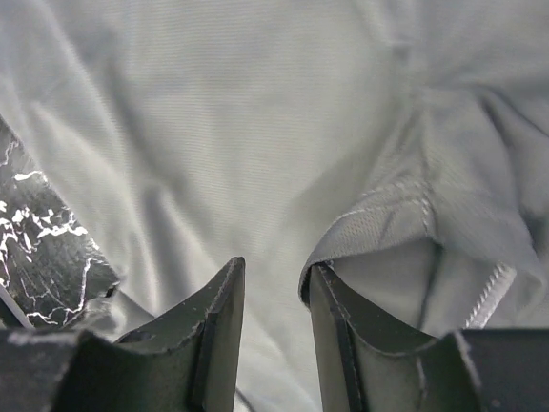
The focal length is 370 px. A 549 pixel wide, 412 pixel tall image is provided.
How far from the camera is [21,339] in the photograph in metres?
0.034

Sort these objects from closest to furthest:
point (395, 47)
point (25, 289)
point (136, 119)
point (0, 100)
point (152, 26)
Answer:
point (395, 47) → point (152, 26) → point (136, 119) → point (0, 100) → point (25, 289)

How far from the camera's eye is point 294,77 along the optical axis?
0.157 meters

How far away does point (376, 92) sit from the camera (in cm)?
14.5

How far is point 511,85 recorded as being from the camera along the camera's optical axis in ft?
0.407

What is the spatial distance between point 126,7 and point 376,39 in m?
0.122

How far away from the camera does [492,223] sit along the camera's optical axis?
0.434ft

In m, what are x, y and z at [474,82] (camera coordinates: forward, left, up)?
(0.128, -0.069, 0.043)

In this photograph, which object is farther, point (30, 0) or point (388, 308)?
point (30, 0)

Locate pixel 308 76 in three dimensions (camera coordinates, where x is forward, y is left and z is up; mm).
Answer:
(154, -14, 53)

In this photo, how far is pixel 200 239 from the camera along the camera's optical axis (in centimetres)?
20.8

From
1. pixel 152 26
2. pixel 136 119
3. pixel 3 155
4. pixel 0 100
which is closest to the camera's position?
pixel 152 26

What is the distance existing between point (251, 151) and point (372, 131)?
5.7 centimetres

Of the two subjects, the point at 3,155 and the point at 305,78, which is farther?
the point at 3,155

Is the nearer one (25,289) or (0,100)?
(0,100)

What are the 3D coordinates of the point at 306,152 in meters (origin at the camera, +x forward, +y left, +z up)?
(0.165, -0.014, 0.024)

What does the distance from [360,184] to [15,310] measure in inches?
13.36

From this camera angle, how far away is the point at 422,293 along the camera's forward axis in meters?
0.152

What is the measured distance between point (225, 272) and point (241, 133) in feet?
0.244

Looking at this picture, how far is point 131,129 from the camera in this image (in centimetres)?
20.4

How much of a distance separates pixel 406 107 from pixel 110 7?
15.0cm

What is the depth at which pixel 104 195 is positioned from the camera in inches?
8.90
